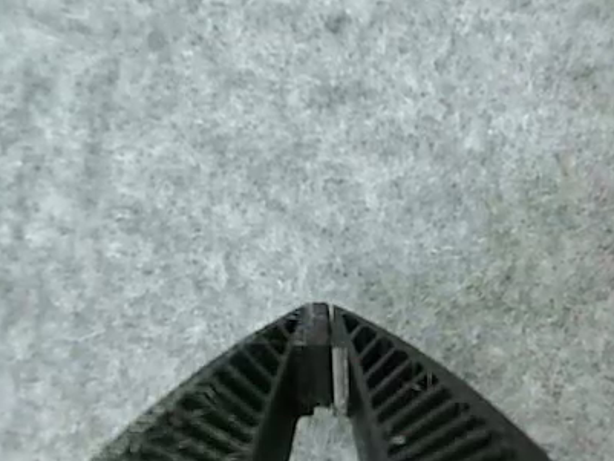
(1) Work out how far the point at (x=290, y=75) is from the camera's viewpoint. Measure in millimeters. Roughly is fine. Format: JSON
Solution: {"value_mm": 133}
(2) Report the depth value at the point at (x=326, y=175). Measure in millimeters. Roughly is fine. Format: JSON
Solution: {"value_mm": 133}
(3) How far away does the point at (x=256, y=426) sit from the point where this was shot? Measure in millimeters. Roughly is fine. Format: JSON
Solution: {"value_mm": 99}
(4) In terms of distance from the camera, does the point at (x=244, y=443) exceed the point at (x=558, y=371)? Format: JSON
Solution: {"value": false}
(5) How far back from the lens is the point at (x=355, y=25)? Measure in millimeters. Roughly is fine. Format: JSON
Solution: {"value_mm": 132}
(6) How far is the point at (x=362, y=354) from me, looking through this camera? Measure in millimeters. Roughly is fine. Format: JSON
Solution: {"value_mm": 113}
